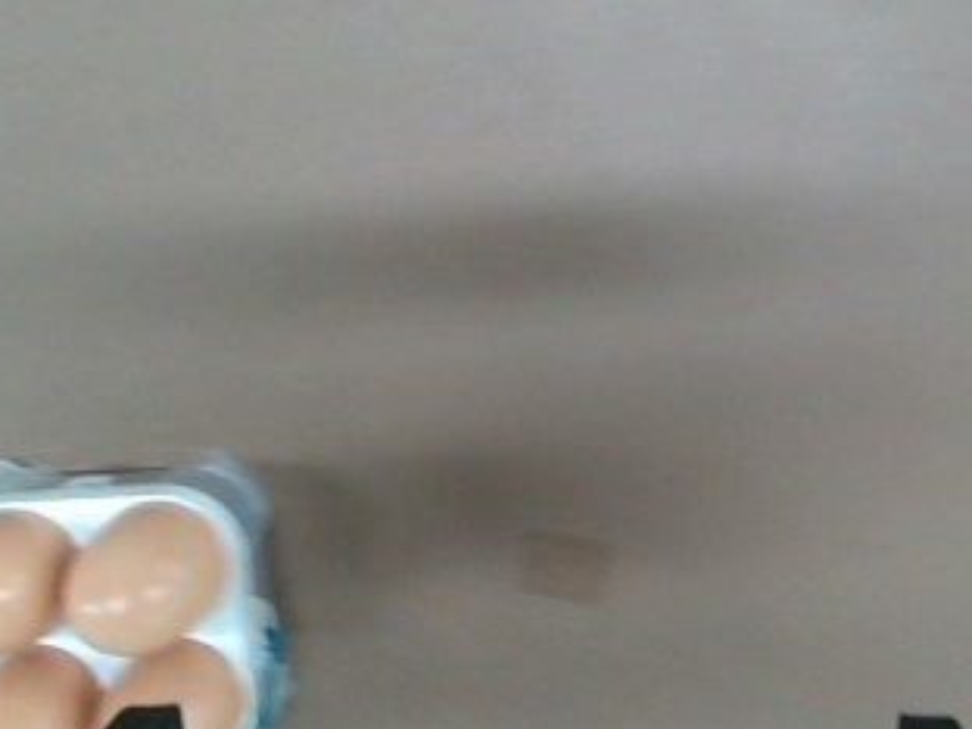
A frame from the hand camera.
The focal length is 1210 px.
<question>More than 1 in wide: is that true of the brown egg at pixel x=147, y=577?</question>
<answer>yep</answer>
<question>What is the depth value of the brown egg at pixel x=147, y=577? In inches, please.</question>
<answer>14.0</answer>
